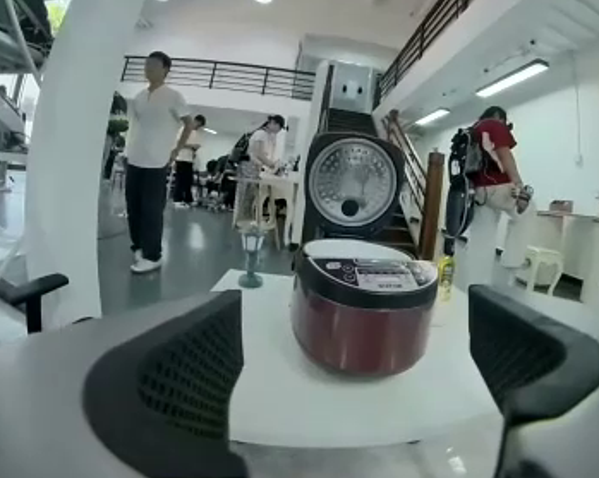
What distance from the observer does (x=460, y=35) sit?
176.6 centimetres

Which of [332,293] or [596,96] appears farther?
[596,96]

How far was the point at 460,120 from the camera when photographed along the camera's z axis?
3.41 m

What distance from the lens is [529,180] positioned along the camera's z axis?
2291 mm

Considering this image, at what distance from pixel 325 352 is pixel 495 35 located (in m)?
2.75

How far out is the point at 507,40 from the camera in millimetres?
1473

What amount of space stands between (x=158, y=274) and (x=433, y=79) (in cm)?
373.5

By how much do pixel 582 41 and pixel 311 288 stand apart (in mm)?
3437

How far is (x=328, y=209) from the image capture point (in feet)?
2.23

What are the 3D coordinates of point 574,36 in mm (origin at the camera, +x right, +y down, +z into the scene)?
(2645, -1832, 1091)

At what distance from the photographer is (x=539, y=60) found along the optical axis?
1.40 metres

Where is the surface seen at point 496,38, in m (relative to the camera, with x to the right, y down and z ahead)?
(1.775, -1.781, 1.438)

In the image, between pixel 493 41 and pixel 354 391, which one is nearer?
pixel 354 391

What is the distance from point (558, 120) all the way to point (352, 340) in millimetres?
3313

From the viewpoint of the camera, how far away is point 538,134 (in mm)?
2052

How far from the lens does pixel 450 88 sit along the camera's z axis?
2.96 meters

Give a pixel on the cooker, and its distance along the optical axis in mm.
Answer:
[364, 314], 353 mm

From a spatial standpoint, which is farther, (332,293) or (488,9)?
(488,9)
